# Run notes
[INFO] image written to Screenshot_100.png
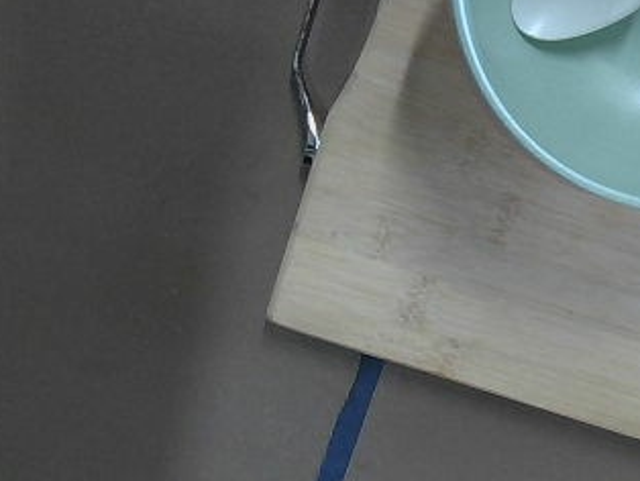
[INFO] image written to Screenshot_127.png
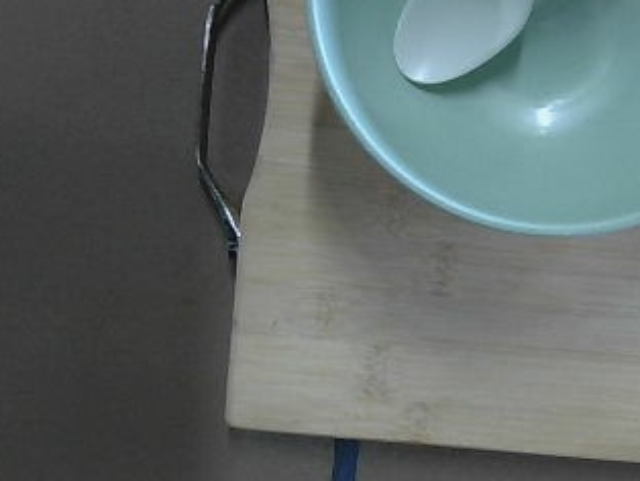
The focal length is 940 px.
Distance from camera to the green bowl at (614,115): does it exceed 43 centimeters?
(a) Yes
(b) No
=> b
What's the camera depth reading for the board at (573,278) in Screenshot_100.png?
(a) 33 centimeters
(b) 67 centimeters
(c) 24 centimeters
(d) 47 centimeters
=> a
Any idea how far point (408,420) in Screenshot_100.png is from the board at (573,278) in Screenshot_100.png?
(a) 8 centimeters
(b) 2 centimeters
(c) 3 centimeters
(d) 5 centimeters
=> a
